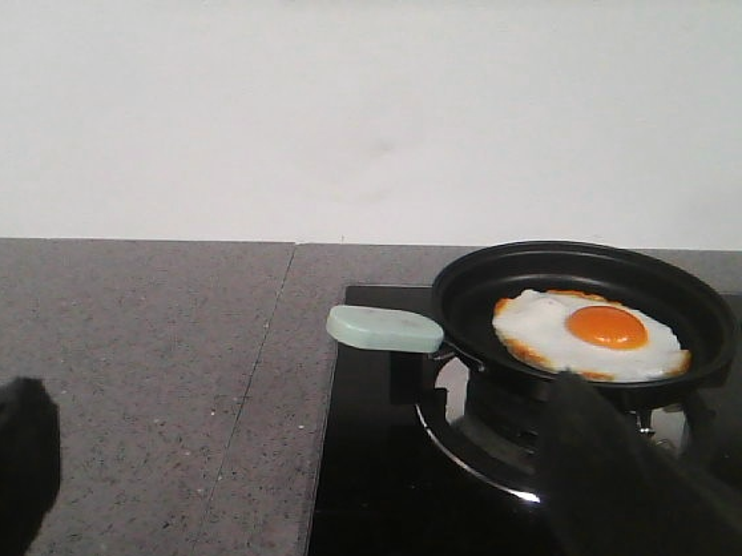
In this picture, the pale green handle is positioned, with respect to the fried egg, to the left.
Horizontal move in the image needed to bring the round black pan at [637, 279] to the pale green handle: left.
